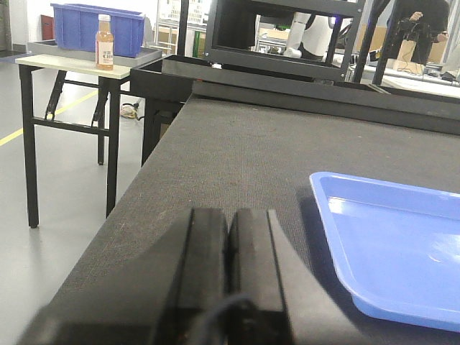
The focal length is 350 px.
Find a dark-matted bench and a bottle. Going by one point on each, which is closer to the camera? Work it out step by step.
Dark-matted bench: pixel (237, 144), depth ≈ 67.2 cm
Bottle: pixel (105, 43), depth ≈ 133.6 cm
Comparison: 67.2 < 133.6
Answer: dark-matted bench
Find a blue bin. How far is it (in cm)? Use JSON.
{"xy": [72, 24], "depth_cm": 146.8}
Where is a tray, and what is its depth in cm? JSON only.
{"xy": [402, 251], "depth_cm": 39.9}
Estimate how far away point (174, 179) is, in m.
0.495
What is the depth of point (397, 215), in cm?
47.5
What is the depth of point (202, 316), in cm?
7.0
